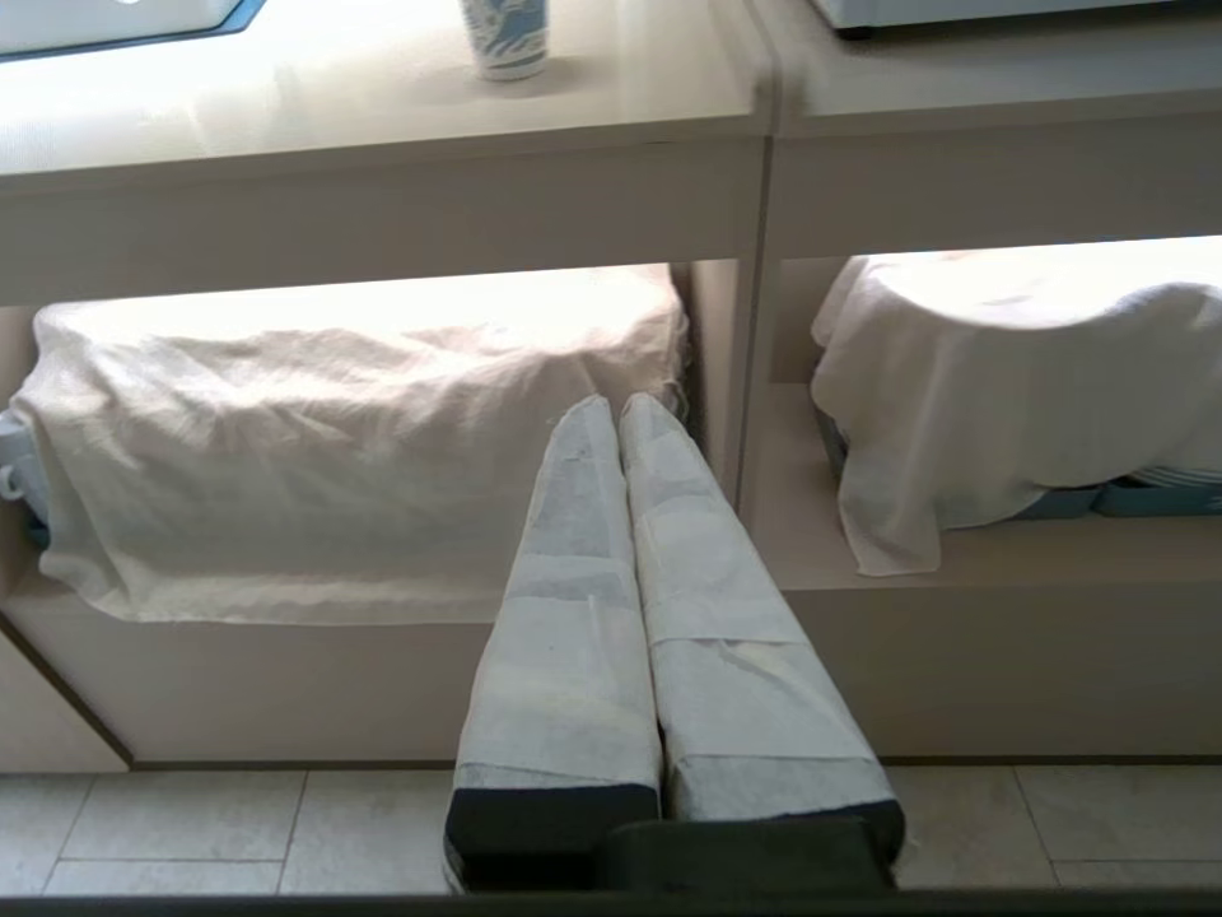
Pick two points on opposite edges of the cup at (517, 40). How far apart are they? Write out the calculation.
Real size ≈ 5.4 cm
Edges: (471, 40), (546, 40)
Apparent size = 546 - 471 = 75 px
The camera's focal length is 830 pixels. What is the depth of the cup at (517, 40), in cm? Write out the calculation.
Distance from the camera = focal length * real size / apparent size = 830 * 5.4 / 75 = 59.8 cm
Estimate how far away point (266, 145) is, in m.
0.554
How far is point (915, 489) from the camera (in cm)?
84.3
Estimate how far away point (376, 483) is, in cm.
88.6
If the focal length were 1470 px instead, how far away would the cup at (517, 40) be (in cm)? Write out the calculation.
Distance from the camera = focal length * real size / apparent size = 1470 * 5.4 / 75 = 105.8 cm
